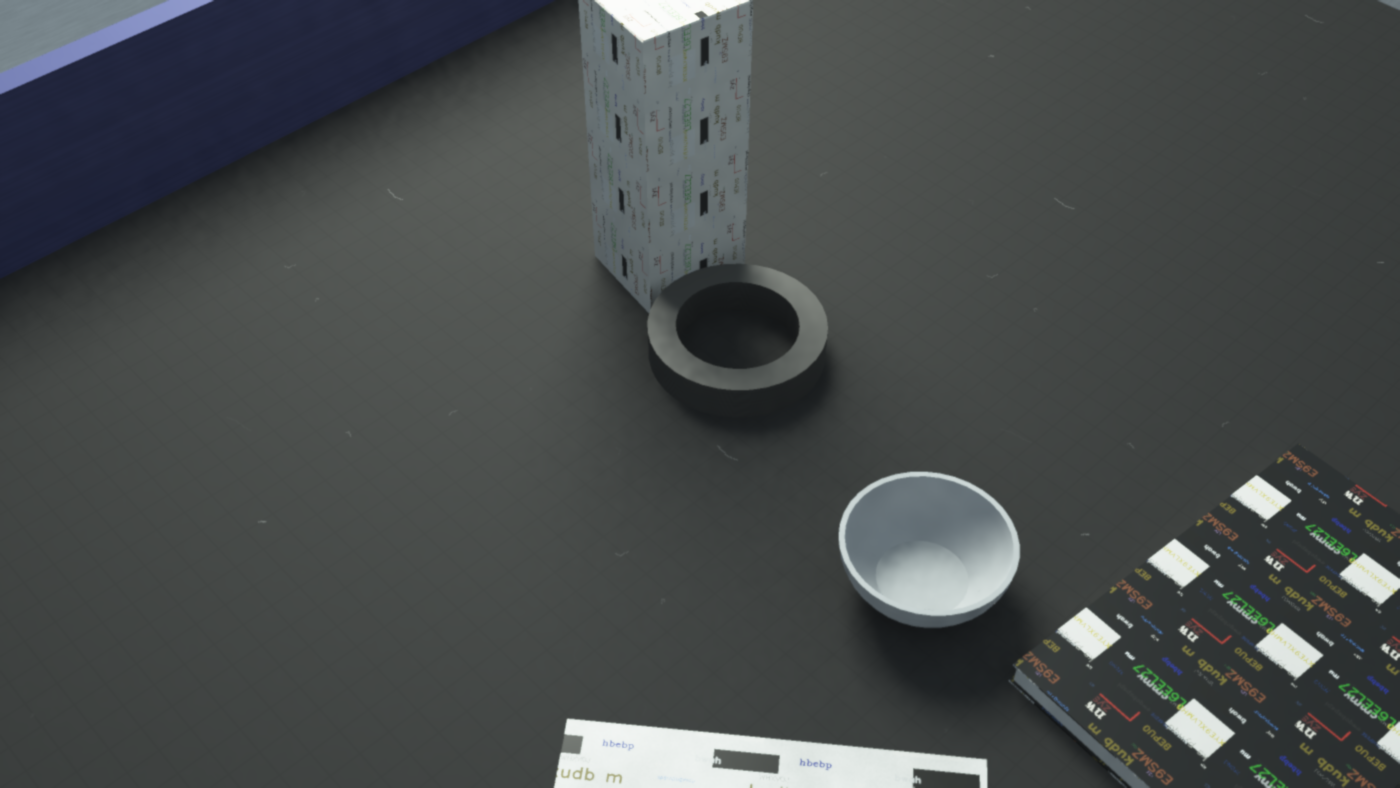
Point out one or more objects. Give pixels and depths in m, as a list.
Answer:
- bowl [928, 548]: 0.832 m

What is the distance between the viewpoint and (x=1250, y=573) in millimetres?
806

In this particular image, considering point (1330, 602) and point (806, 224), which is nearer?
point (1330, 602)

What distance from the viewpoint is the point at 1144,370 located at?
0.930 m

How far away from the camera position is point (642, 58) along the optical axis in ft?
2.692

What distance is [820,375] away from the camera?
0.926m

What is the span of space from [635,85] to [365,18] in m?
0.330

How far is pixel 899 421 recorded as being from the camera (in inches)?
35.48

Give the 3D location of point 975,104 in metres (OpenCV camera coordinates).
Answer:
(0.204, -0.214, 1.116)

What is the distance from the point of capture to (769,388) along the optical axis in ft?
2.916

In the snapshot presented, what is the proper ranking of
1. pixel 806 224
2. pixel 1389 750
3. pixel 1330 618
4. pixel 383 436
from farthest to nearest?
pixel 806 224, pixel 383 436, pixel 1330 618, pixel 1389 750

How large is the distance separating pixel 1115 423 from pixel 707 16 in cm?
33.9

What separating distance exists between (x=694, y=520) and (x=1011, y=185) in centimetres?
36.9

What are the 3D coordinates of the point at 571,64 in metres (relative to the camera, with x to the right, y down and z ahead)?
(-0.098, -0.251, 1.149)

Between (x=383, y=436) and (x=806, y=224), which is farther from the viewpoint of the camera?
(x=806, y=224)

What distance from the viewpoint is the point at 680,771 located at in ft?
2.437

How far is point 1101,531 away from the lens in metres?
0.845

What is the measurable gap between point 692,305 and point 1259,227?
395 mm
